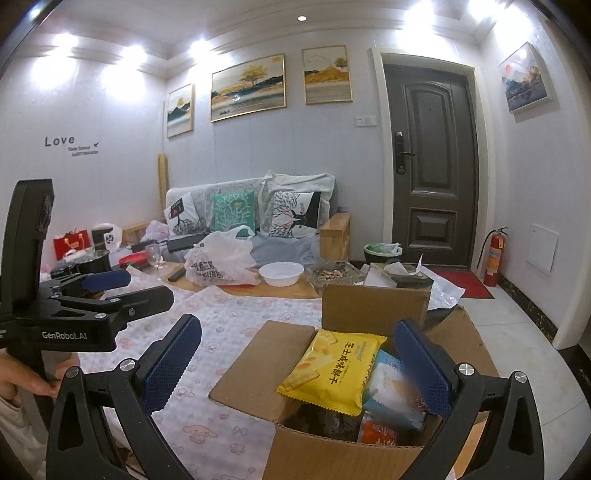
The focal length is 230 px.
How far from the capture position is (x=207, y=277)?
65.2cm

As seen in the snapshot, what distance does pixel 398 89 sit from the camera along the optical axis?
5.332 ft

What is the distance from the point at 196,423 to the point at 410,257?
214.8cm

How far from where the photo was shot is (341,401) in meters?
0.15

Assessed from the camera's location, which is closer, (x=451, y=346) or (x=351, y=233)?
(x=451, y=346)

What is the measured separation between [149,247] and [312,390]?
759 millimetres

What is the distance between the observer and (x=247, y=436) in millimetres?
211

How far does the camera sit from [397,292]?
0.770ft

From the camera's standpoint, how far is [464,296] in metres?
1.37

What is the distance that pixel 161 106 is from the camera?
2043 millimetres

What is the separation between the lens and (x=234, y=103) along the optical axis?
186.4 centimetres

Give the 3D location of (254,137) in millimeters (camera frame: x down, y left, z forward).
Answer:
(-928, 363, 1902)

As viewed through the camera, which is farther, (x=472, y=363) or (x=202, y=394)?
(x=202, y=394)

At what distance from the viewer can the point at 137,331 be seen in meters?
0.41

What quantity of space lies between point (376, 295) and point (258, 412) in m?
0.17

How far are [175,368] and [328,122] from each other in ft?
6.41

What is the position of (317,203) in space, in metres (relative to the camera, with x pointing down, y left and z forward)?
(-0.272, -0.167, 1.699)

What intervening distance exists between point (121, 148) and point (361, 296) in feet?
8.13

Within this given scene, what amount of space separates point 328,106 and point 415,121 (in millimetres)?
809

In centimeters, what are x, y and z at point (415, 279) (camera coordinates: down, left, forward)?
(8.5, -27.1, 46.2)

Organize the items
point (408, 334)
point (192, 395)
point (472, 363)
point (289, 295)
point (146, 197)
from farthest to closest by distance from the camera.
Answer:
point (146, 197) → point (289, 295) → point (192, 395) → point (472, 363) → point (408, 334)

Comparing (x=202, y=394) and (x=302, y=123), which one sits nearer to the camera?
(x=202, y=394)

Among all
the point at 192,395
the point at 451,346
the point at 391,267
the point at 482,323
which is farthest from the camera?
the point at 482,323
